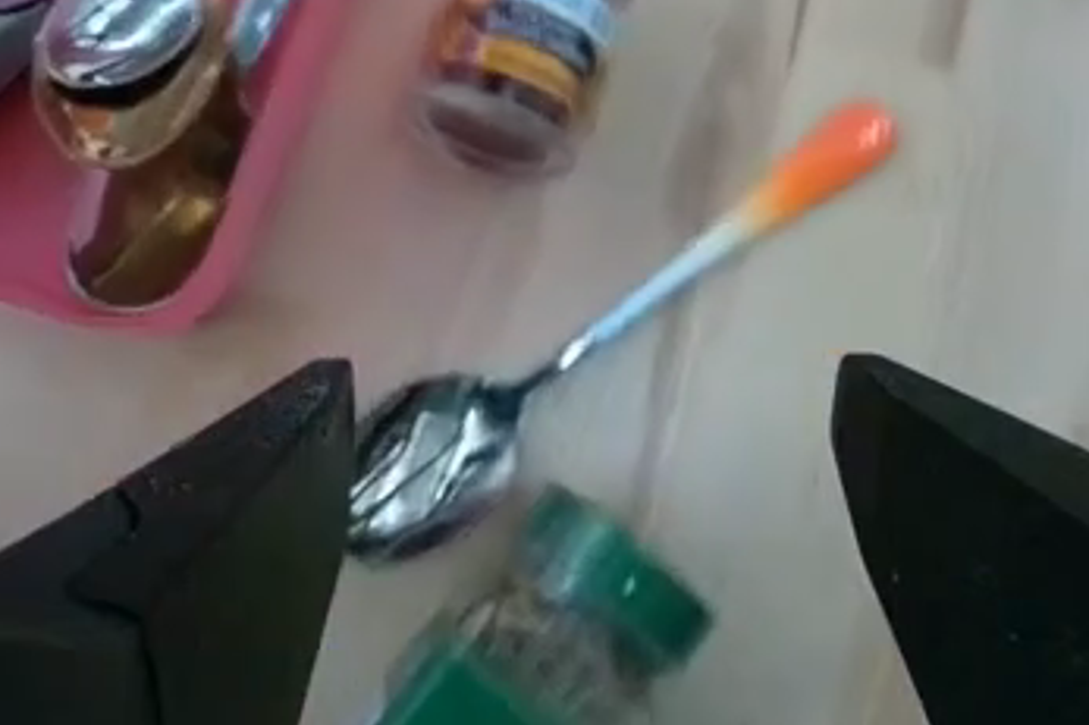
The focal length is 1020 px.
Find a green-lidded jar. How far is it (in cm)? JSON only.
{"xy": [513, 648], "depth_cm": 18.5}
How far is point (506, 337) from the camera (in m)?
0.239
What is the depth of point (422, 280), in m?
0.240
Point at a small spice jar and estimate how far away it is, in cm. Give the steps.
Location: (525, 32)
Opposite edges: (449, 4), (604, 73)
Apparent size = sqrt((604 - 449)^2 + (73 - 4)^2) = 170 px
Actual size: about 3.6 cm
Distance = focal length * actual size / apparent size = 1020 * 3.6 / 170 = 21.6 cm
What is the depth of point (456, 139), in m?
0.234
